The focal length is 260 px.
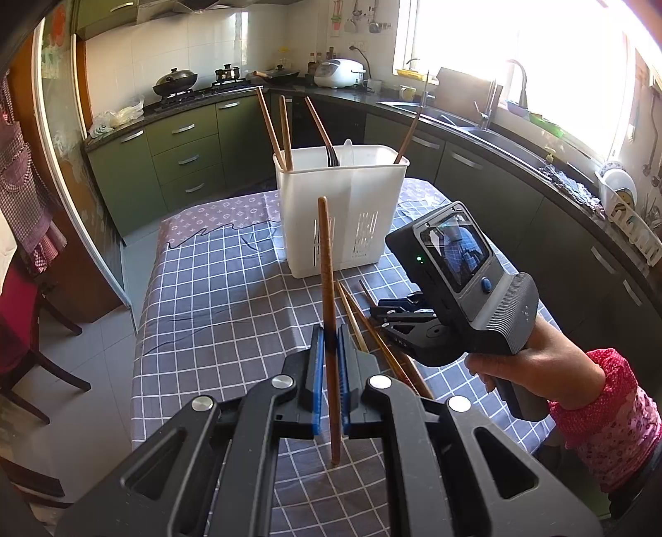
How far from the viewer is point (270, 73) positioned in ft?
4.716

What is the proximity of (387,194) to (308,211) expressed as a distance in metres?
0.093

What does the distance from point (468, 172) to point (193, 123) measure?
1.538 meters

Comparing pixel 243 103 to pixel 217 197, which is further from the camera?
pixel 217 197

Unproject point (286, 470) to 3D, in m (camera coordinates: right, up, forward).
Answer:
(-0.039, -0.187, 0.181)

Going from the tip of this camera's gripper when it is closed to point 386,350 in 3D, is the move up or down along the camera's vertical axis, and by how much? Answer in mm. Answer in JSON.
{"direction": "down", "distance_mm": 55}

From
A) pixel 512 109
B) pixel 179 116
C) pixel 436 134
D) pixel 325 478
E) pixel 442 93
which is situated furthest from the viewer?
pixel 179 116

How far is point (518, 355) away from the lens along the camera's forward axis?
0.127 m

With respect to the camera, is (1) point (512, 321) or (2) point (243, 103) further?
(2) point (243, 103)

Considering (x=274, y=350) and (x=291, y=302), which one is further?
(x=291, y=302)

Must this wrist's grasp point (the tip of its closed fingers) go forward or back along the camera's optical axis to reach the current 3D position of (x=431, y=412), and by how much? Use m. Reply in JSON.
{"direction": "back", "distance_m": 0.060}

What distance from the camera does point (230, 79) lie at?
1362 millimetres

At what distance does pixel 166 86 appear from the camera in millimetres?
1049

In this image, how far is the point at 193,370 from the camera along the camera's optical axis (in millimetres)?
243

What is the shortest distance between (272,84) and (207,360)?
194.6 centimetres

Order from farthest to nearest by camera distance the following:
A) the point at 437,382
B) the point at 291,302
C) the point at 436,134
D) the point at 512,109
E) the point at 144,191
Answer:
the point at 144,191, the point at 512,109, the point at 436,134, the point at 291,302, the point at 437,382

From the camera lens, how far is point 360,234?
1.030 feet

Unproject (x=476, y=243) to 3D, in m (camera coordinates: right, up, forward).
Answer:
(0.118, 0.021, 0.178)

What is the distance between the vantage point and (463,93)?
3.214 ft

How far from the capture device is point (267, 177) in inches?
75.51

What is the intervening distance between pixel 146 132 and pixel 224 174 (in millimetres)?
685

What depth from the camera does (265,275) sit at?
34.6cm

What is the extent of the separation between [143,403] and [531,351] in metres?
0.370

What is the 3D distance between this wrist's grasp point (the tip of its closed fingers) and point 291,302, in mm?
192

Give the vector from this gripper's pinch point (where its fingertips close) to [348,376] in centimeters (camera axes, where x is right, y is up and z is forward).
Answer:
(0.7, -0.3, -4.6)

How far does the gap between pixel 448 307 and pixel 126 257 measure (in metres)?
1.871

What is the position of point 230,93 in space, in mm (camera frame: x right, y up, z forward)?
(-631, 1139, 1256)
